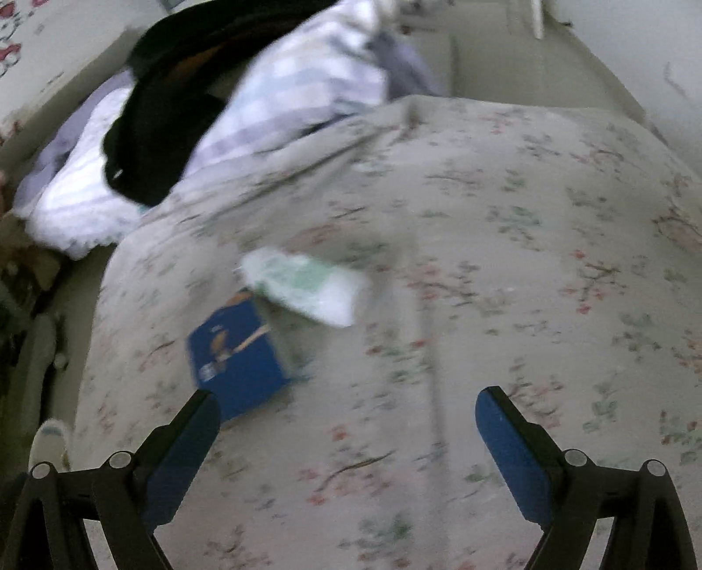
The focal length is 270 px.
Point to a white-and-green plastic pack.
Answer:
[307, 290]

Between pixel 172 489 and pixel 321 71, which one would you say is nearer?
pixel 172 489

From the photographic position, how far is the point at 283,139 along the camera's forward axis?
22.9cm

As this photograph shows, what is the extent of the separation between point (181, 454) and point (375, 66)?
28.1 centimetres

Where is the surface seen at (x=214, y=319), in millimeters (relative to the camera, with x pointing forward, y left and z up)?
(199, 97, -23)

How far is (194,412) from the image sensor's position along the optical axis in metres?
0.08

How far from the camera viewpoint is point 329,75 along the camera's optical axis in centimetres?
19.5

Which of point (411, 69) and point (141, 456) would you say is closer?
point (141, 456)

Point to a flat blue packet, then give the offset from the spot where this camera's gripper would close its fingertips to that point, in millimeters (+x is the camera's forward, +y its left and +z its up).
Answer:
(237, 351), offset (51, 72, -5)

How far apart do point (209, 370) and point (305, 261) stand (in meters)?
0.10

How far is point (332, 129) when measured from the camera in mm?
226

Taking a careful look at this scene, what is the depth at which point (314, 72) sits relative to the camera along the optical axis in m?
0.20

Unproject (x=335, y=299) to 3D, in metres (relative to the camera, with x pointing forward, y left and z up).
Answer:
(0.175, 0.005, -0.006)

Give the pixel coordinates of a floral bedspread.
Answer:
(505, 211)

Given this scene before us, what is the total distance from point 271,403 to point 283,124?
227 mm

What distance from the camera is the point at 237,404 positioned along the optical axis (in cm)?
16.4

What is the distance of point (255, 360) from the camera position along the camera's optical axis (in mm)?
173

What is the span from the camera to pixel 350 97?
0.663 ft

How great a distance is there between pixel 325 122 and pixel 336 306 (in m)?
0.16

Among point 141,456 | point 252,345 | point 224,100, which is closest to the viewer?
point 141,456
